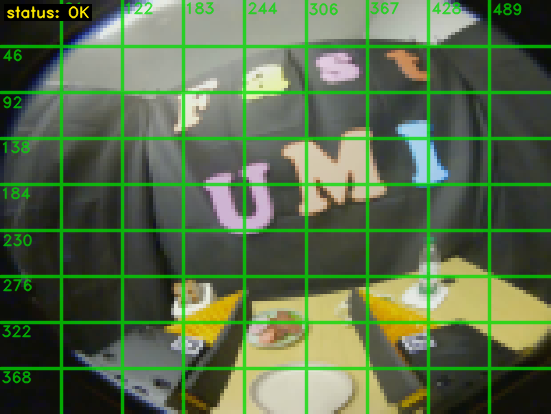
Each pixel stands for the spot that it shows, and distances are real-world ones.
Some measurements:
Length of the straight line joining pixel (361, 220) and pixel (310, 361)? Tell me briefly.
59.7 cm or so.

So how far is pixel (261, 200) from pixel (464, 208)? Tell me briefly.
87.7 cm

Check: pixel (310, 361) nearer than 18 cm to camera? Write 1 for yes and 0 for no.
0

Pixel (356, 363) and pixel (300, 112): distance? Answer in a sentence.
It's about 97.8 cm.

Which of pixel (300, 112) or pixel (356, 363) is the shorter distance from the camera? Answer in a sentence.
Pixel (356, 363) sits closer.

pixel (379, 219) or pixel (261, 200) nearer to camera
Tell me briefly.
Should be pixel (379, 219).

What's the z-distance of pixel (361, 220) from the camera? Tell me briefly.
73.7 cm.

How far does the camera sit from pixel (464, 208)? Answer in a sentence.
Its depth is about 58.8 cm.

